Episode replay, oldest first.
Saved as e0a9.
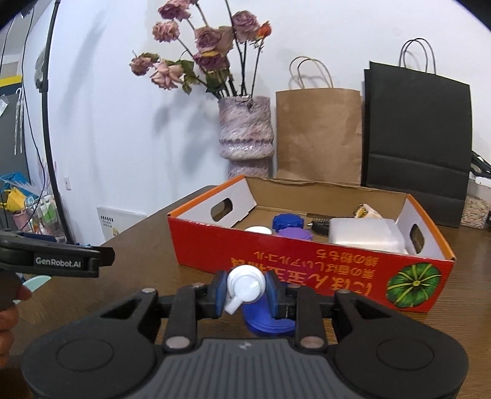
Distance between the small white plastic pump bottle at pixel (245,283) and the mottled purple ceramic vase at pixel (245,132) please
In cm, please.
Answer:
41.7 centimetres
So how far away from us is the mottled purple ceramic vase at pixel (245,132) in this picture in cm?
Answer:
47.2 centimetres
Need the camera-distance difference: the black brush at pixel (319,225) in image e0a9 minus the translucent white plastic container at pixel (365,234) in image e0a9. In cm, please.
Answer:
12.9 centimetres
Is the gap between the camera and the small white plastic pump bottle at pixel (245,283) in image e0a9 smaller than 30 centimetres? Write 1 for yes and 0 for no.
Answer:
1
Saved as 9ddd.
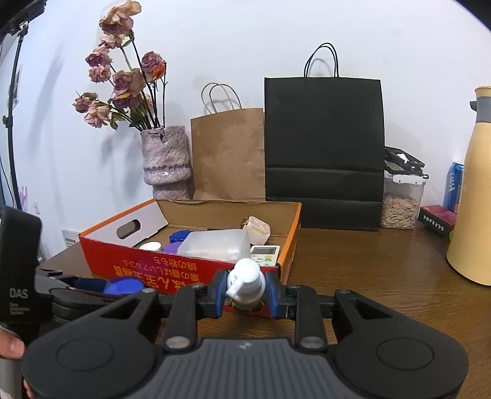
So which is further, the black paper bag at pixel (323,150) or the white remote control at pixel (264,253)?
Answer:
the black paper bag
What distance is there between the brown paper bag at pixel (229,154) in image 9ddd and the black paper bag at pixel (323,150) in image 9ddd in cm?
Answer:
22.6 centimetres
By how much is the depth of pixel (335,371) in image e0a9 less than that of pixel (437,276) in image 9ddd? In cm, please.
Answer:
21.3 centimetres
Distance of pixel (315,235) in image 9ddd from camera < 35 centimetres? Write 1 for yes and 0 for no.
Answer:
0
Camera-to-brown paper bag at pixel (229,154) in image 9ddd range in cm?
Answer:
53.2 centimetres
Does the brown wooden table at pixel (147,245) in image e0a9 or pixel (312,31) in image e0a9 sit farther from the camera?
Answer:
pixel (312,31) in image e0a9
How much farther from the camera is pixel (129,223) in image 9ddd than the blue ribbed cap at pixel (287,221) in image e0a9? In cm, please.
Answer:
6.4 centimetres
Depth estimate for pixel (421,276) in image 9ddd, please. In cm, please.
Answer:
26.7 centimetres
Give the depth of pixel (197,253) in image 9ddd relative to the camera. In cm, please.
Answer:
27.3 centimetres
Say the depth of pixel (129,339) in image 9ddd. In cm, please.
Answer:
5.3 centimetres
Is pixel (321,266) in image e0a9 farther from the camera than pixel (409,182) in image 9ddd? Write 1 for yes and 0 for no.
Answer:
0
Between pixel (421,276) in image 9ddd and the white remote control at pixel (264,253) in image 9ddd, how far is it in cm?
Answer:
25.9 centimetres
